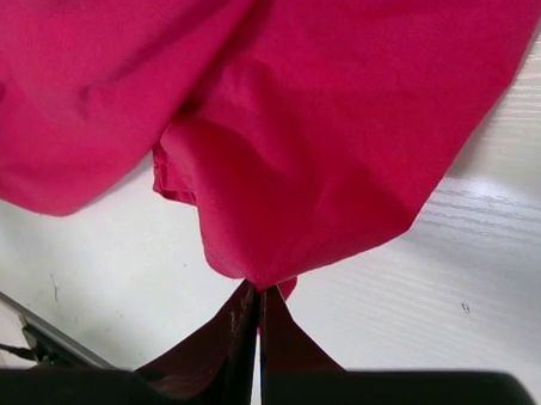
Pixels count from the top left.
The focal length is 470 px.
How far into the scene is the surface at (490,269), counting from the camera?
164 mm

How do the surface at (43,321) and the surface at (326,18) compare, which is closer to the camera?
The surface at (326,18)

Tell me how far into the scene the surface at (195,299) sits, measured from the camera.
306 mm

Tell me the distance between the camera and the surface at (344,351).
233 mm

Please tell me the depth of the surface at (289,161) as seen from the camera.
182 mm

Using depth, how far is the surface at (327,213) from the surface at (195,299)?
165 mm

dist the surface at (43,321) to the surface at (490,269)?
546 mm

